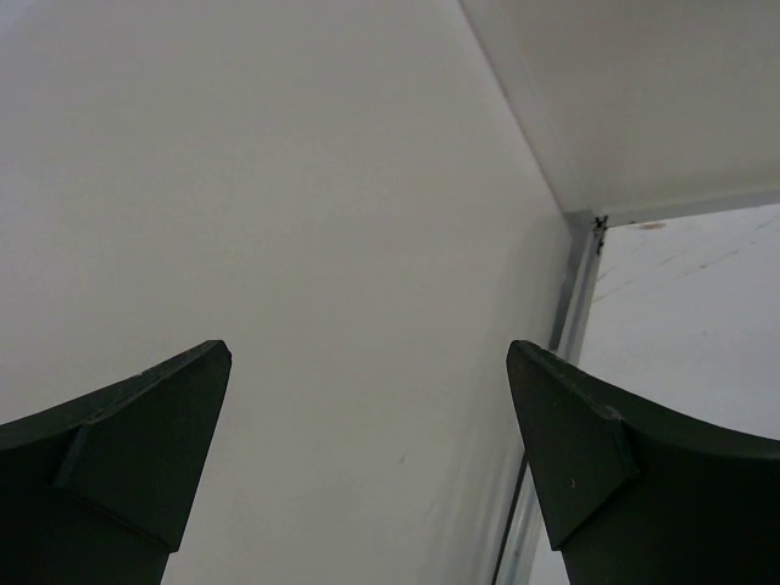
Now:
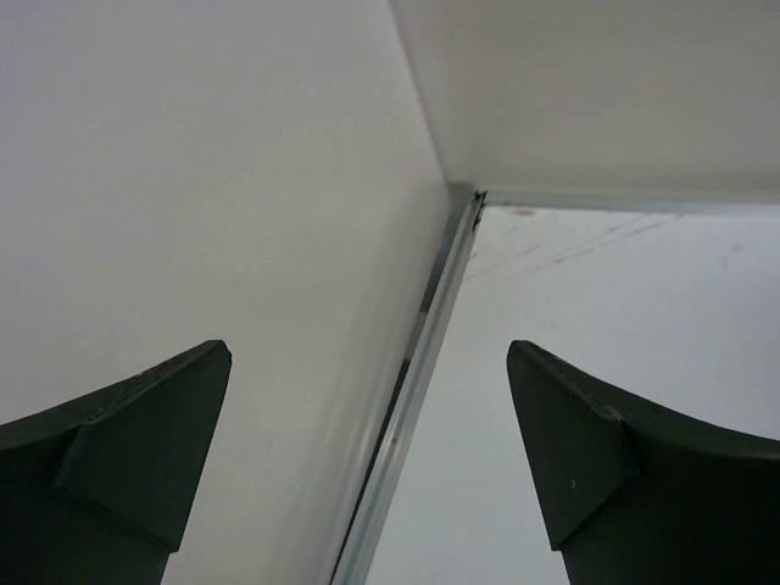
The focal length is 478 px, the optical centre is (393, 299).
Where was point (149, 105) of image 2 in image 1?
[285, 135]
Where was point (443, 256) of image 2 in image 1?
[569, 285]
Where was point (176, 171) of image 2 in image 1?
[308, 188]
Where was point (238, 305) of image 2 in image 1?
[365, 311]
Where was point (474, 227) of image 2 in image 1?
[599, 250]
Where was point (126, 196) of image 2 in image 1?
[269, 206]
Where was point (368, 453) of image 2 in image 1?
[509, 490]
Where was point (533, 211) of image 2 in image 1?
[662, 223]
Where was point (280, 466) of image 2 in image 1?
[416, 483]
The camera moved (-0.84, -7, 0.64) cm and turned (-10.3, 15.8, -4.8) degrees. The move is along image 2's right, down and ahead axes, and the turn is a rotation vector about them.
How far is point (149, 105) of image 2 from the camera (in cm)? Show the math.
In image 1: (285, 135)
Lens distortion: small
With the camera's turn undone = (285, 135) rotated by (10.3, -15.8, 4.8) degrees = (137, -12)
Shift in y = -12 − 105 = -117 px
Pixels from centre = -12 − 299 = -311 px
Depth = (focal length × move down − pixels from centre × move ahead) / shift = (478 × (-7) − (-311) × 0.64) / (-117) = (-3346 − (-199.04)) / (-117) = -3146.96 / (-117) = 26.9 cm
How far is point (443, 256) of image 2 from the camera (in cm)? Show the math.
In image 1: (569, 285)
Lens distortion: small
With the camera's turn undone = (569, 285) rotated by (10.3, -15.8, 4.8) degrees = (436, 210)
Shift in y = 210 − 256 = -46 px
Pixels from centre = 210 − 299 = -89 px
Depth = (focal length × move down − pixels from centre × move ahead) / shift = (478 × (-7) − (-89) × 0.64) / (-46) = (-3346 − (-56.96)) / (-46) = -3289.04 / (-46) = 71.5 cm
